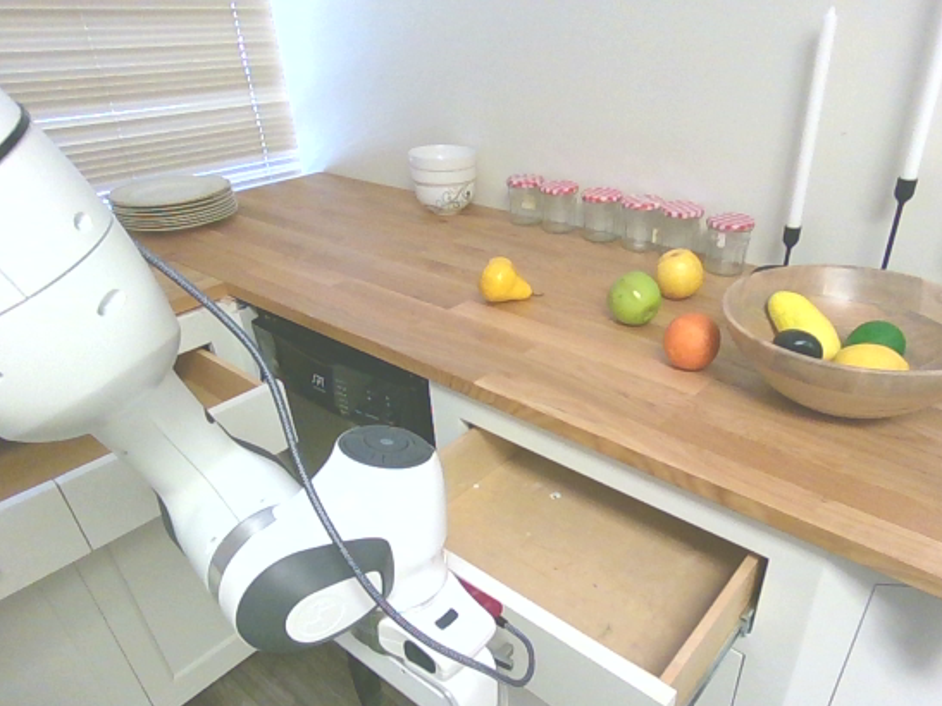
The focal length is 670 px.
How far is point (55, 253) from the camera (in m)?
0.272
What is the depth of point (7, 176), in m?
0.257
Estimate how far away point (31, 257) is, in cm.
26.5
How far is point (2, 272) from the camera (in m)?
0.259
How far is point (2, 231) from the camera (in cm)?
25.6
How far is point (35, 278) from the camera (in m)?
0.267
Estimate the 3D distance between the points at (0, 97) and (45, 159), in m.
0.026
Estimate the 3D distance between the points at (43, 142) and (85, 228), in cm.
3.7
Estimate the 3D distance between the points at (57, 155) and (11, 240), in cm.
5.0
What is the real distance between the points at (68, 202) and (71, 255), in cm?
2.3
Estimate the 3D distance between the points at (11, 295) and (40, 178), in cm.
4.9
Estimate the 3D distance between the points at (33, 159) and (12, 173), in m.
0.013
